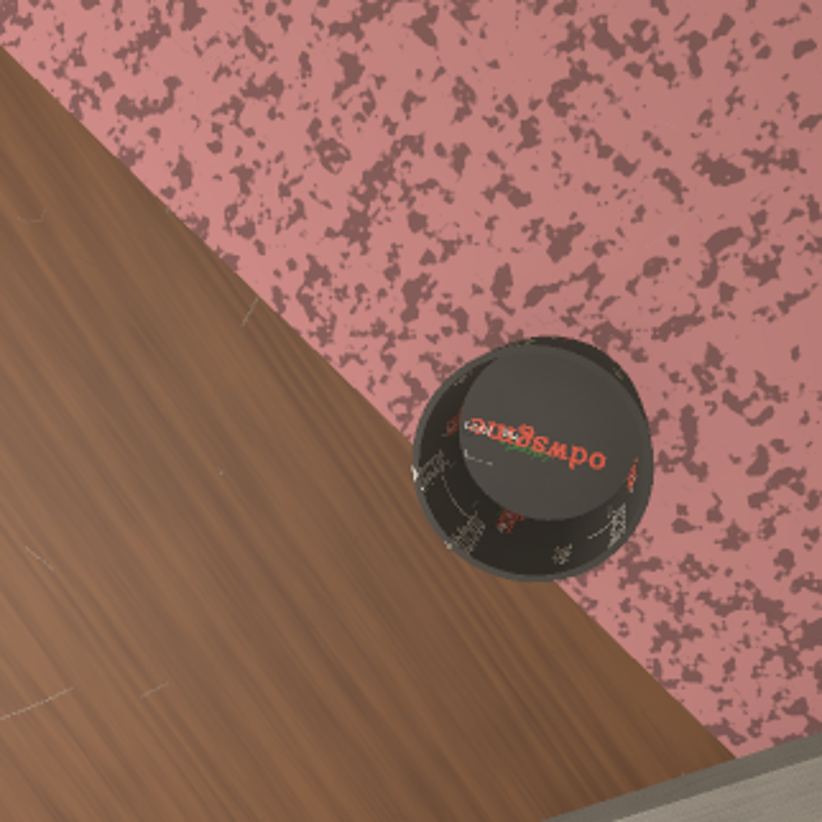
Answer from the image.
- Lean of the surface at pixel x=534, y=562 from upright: 1°
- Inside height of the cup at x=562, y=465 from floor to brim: 6.9 cm
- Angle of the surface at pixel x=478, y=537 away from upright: 1°
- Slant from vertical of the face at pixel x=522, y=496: 89°
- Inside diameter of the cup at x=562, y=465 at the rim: 7.7 cm
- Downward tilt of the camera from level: 74°
